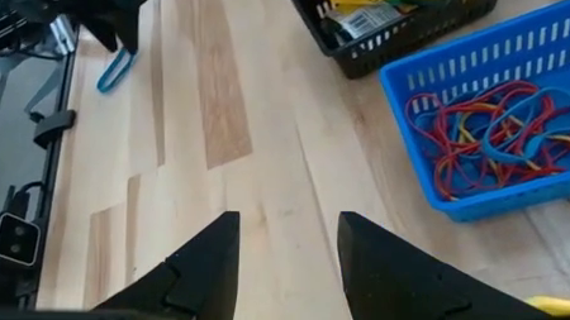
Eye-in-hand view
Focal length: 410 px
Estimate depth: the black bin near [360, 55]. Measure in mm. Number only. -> 329
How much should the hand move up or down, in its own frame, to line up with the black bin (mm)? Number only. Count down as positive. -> -18
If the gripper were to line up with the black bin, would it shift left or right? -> right
